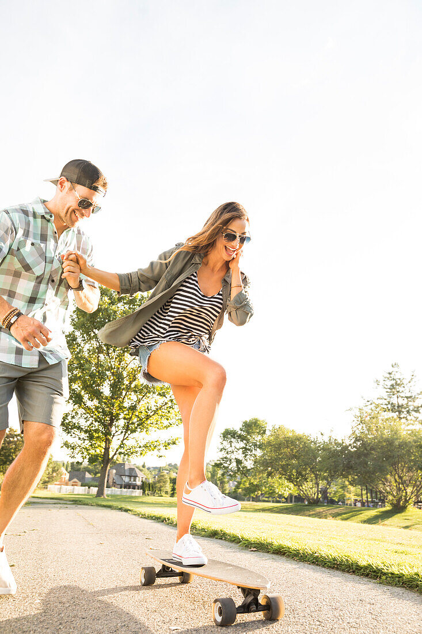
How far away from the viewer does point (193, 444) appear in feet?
9.21

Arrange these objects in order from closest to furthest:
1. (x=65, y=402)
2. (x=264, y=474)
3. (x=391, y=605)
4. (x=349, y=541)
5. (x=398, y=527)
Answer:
1. (x=391, y=605)
2. (x=65, y=402)
3. (x=349, y=541)
4. (x=398, y=527)
5. (x=264, y=474)

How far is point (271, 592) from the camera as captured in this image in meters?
2.89

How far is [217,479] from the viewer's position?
216 ft

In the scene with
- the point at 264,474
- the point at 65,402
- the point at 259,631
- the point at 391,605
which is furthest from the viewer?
the point at 264,474

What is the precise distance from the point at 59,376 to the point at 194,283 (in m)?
1.22

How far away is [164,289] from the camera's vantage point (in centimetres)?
329

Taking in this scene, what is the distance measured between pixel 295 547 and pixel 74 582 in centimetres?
254

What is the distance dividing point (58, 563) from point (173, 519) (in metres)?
5.05

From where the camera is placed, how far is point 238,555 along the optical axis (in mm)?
4445

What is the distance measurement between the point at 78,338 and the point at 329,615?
23.9 meters

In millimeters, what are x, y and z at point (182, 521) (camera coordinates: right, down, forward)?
(-206, 1460, 3004)

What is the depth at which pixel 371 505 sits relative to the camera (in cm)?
6112

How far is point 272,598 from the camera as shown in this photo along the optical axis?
7.29 ft

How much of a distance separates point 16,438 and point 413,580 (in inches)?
1341

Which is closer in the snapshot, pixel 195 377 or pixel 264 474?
pixel 195 377

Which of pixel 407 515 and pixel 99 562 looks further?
pixel 407 515

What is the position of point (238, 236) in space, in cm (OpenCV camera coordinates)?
(21, -64, 333)

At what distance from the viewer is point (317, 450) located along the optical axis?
4347 centimetres

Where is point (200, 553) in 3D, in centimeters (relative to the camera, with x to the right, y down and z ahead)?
(-7, 155, 276)

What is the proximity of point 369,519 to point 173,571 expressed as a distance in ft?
101

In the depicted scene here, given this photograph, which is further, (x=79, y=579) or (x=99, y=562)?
(x=99, y=562)

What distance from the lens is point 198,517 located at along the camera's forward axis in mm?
10320
